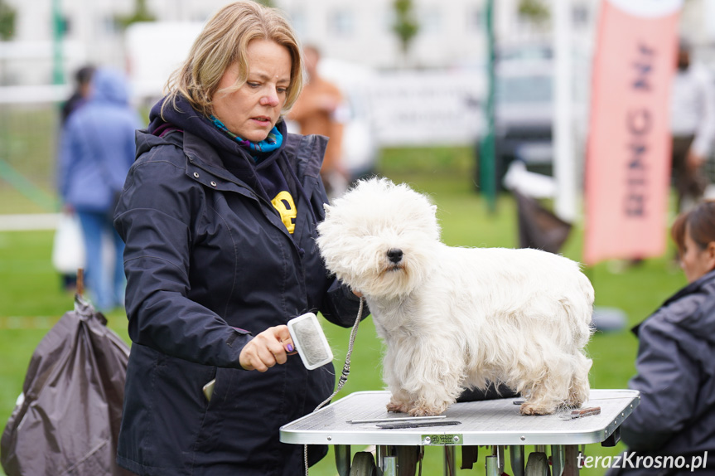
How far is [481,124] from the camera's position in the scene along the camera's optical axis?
116 ft

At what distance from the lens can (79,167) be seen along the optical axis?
1744 centimetres

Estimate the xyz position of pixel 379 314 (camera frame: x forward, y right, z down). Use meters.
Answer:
(5.17, 0.06, 0.22)

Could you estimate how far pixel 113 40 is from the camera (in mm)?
62719

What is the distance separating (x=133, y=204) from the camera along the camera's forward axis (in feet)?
15.5

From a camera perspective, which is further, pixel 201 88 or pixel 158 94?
pixel 158 94

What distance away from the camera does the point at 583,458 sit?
5.31m

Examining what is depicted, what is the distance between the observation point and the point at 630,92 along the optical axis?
12.4m

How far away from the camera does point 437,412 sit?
5051 mm

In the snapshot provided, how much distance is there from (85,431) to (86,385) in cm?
20

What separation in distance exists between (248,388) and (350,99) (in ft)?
106

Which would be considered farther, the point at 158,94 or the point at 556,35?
the point at 158,94

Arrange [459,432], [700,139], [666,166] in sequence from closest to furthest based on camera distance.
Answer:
[459,432], [666,166], [700,139]

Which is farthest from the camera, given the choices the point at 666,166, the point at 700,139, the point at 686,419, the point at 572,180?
the point at 700,139

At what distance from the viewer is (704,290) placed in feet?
21.5

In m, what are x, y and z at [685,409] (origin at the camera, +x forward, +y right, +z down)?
(6.41, 1.16, 0.60)

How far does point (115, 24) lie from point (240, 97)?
63.7 m

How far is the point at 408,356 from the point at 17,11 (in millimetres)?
31697

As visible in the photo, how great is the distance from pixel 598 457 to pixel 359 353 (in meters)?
6.97

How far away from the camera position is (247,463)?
195 inches

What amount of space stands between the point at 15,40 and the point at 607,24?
2800cm

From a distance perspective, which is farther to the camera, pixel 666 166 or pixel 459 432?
pixel 666 166

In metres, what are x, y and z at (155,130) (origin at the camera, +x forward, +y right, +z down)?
(5.12, -0.57, -0.30)
